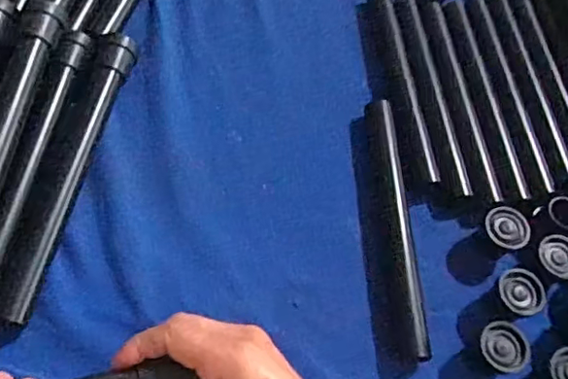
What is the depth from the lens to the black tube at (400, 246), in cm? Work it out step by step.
Edge pixels: (372, 102), (415, 360)
Real size across the view ~ 21.1 cm
Size in the image = sqrt((415 - 372)**2 + (360 - 102)**2) = 262 px
Focal length ~ 580 px
Depth = focal length * real size / size in the image = 580 * 21.1 / 262 = 46.7 cm
